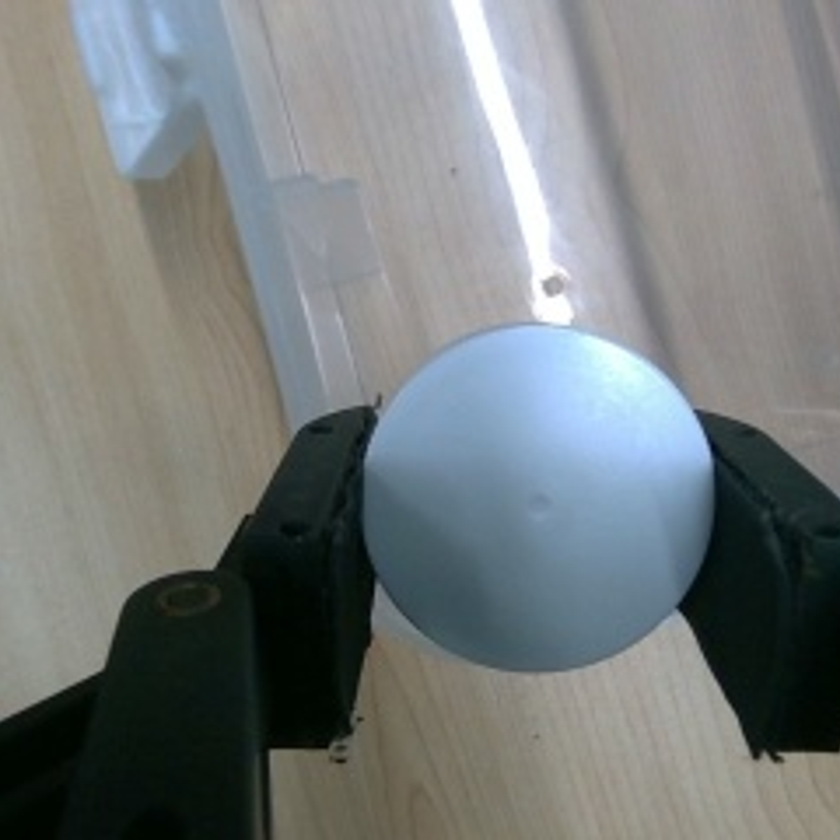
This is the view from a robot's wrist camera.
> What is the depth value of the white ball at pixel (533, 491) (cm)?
8.5 centimetres
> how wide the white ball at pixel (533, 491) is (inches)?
1.6 inches
